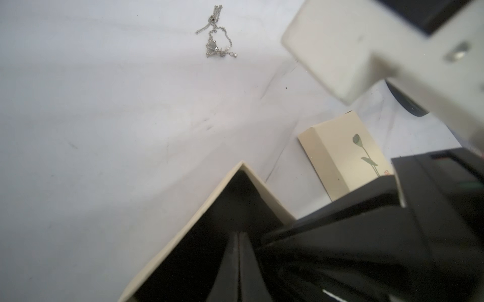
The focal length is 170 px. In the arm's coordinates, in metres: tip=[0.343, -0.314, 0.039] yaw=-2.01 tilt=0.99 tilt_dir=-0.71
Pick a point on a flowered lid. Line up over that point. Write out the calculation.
Flowered lid: at (348, 157)
Where the gripper would land: (224, 242)
Offset right in the image ≈ 0.116 m
Offset up in the image ≈ 0.068 m
Image right, in the arm's axes = (cos(yaw), sin(yaw)) = (cos(-2.01), sin(-2.01)) = (-0.425, -0.905)
Image up, in the arm's axes = (-sin(yaw), cos(yaw)) = (0.905, -0.425)
Move = offset right · image right + offset up · image up = 0.116 · (-0.425, -0.905) + 0.068 · (0.905, -0.425) = (0.012, -0.134) m
Goal = tip + move = (0.343, -0.314) + (0.012, -0.134) = (0.355, -0.448) m
Length of the move = √(0.012² + (-0.134)²) = 0.135 m
Lined up before the move (within 0.02 m)? 0.135 ≥ 0.02, so no
